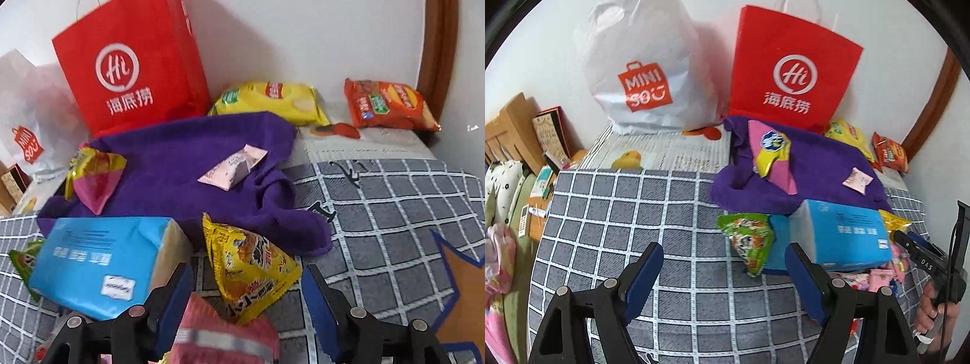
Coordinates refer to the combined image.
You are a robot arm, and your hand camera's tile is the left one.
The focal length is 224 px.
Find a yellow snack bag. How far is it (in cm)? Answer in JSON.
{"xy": [249, 269], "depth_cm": 12.5}
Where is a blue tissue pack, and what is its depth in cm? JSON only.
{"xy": [97, 265], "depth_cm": 13.2}
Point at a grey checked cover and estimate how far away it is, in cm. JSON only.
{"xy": [405, 218], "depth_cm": 19.0}
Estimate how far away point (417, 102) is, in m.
0.29
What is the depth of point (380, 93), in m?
0.31
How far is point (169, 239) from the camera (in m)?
0.15
